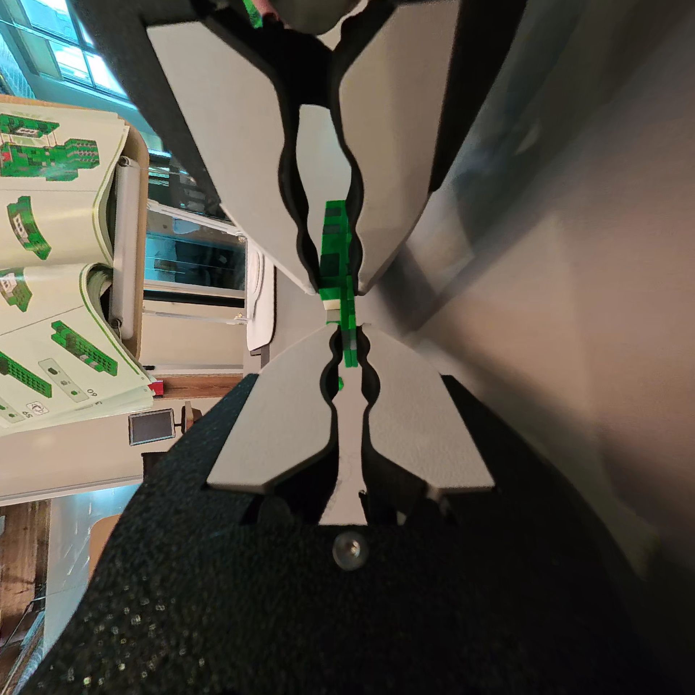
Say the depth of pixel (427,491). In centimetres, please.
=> 6.4 centimetres
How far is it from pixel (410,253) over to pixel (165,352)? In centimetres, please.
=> 385.3 centimetres
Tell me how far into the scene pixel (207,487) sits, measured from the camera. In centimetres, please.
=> 6.3 centimetres
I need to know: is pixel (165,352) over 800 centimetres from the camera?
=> nope
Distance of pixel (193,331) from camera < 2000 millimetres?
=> nope
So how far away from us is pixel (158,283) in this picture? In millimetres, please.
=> 3303 millimetres
